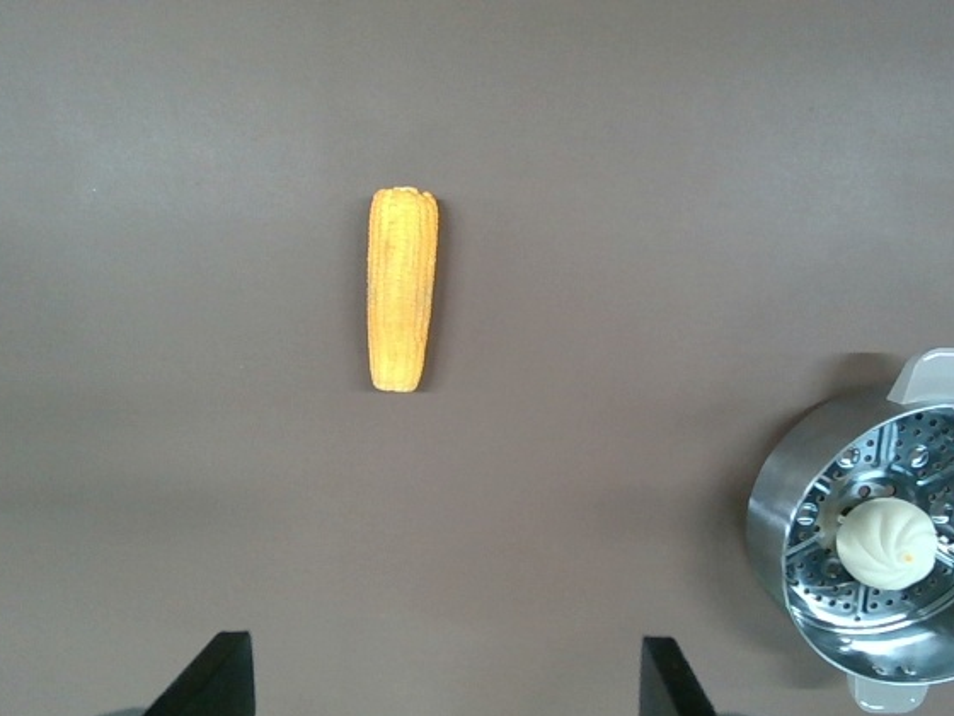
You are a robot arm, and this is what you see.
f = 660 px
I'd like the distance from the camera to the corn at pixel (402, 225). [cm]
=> Roughly 48.1 cm
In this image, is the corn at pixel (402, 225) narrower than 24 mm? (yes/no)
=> No
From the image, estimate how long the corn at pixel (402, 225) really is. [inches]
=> Roughly 6.0 in
